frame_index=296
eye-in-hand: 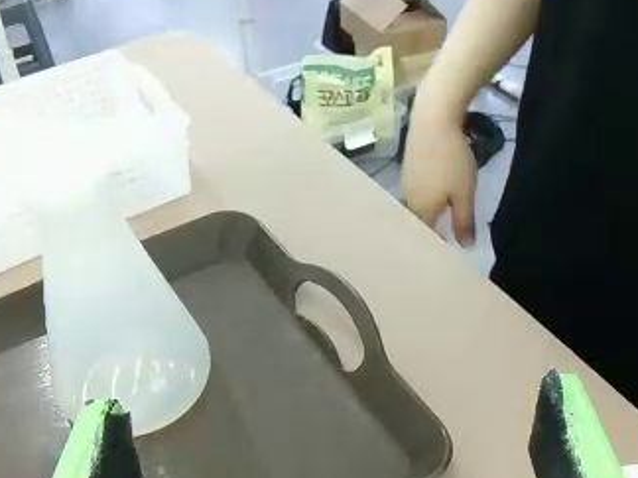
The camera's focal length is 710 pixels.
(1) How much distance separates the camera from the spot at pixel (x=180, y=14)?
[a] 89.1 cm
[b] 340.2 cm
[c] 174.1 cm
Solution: b
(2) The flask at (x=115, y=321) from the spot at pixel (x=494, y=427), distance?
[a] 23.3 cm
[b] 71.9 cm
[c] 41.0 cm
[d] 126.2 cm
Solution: a
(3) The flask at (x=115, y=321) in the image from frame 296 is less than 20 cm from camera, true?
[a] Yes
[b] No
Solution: b
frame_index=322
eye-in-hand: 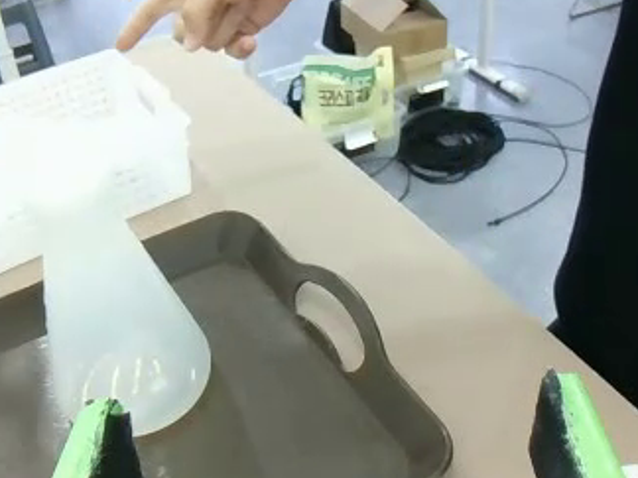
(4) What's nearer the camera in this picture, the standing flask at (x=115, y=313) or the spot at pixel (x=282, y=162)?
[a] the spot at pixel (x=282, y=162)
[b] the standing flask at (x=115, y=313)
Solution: b
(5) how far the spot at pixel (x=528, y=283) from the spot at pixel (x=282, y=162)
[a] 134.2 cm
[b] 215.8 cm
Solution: a
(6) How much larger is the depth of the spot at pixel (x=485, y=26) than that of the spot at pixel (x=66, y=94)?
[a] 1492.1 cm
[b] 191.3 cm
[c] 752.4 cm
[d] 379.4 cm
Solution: b
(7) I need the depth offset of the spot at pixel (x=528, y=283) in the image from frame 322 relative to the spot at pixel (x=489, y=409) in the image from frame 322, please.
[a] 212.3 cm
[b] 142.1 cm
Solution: b
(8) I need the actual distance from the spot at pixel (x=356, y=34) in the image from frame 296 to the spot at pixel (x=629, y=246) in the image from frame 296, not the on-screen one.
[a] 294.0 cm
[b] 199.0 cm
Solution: b
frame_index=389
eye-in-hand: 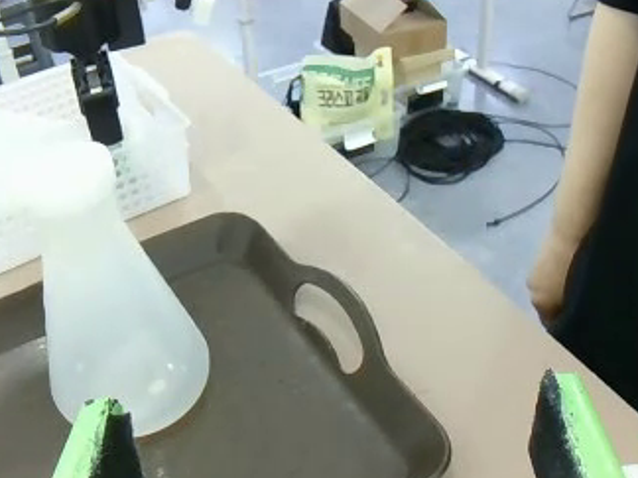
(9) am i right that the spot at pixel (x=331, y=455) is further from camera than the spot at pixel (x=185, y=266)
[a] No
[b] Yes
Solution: a
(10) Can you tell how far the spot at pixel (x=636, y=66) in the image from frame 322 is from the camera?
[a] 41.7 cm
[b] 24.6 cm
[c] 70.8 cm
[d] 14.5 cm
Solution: a
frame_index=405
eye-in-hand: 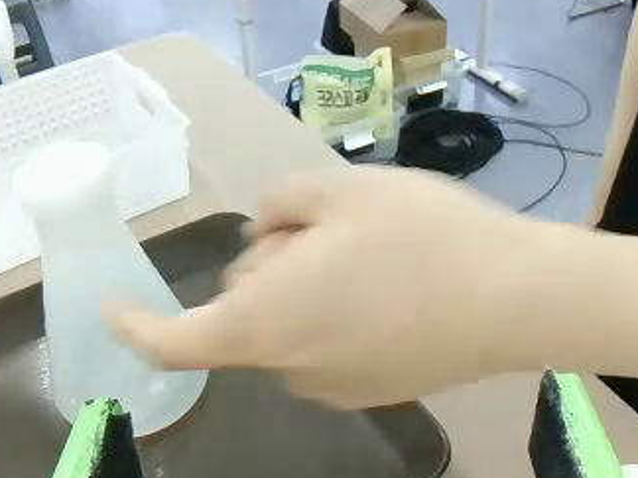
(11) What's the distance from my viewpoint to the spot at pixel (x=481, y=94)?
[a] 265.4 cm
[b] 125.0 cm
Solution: a
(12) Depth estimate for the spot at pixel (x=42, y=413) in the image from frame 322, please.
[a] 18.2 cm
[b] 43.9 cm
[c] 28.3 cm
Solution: b
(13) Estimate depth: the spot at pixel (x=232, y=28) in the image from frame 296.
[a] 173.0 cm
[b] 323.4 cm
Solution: b
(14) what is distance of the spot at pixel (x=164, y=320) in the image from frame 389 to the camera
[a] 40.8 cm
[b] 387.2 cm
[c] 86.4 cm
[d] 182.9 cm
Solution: a
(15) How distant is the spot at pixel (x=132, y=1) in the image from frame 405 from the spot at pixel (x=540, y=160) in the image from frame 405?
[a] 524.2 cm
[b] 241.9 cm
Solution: b
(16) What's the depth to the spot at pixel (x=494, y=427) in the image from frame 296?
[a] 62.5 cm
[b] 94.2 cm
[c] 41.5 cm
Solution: c
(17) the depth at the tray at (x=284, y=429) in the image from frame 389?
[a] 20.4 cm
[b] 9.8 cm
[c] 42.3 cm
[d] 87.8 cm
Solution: c
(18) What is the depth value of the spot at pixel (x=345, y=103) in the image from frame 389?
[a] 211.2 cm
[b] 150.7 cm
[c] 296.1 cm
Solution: a
